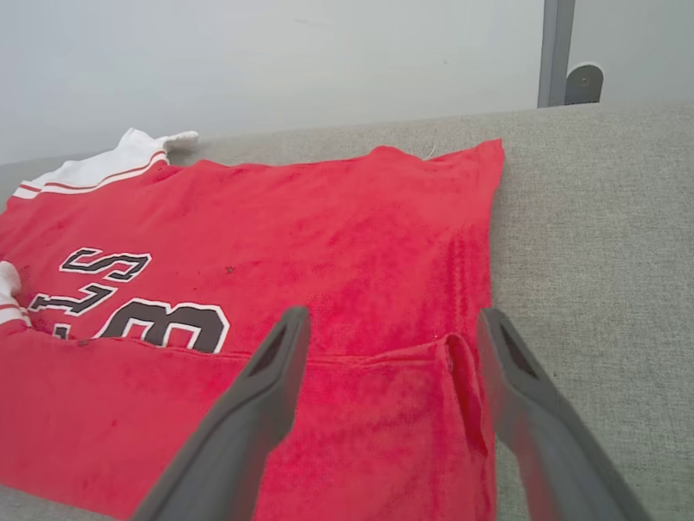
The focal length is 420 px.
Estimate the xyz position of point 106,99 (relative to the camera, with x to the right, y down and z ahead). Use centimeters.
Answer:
(-33.9, -22.7, 61.1)

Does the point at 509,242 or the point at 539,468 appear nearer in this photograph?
the point at 539,468

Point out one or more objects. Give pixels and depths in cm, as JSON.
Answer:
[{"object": "metal post", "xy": [560, 18], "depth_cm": 40.6}]

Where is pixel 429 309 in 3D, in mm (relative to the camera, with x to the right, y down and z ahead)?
(41, 25, 210)

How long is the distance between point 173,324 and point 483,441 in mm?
180

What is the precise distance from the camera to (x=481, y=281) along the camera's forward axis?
0.21 m

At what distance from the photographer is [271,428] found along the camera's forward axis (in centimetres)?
8.2

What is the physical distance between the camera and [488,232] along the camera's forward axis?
22.6 centimetres

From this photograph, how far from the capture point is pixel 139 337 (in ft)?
0.83

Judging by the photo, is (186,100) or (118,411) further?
(186,100)

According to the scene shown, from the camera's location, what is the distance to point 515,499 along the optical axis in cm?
16.5

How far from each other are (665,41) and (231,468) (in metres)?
0.61

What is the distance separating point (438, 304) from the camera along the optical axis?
0.686ft

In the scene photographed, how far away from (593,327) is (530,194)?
94 mm

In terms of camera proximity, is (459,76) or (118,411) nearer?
(118,411)

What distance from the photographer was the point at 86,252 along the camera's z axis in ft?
1.05

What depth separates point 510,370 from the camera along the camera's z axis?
8.4 cm

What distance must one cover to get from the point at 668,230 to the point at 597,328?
3.03 inches
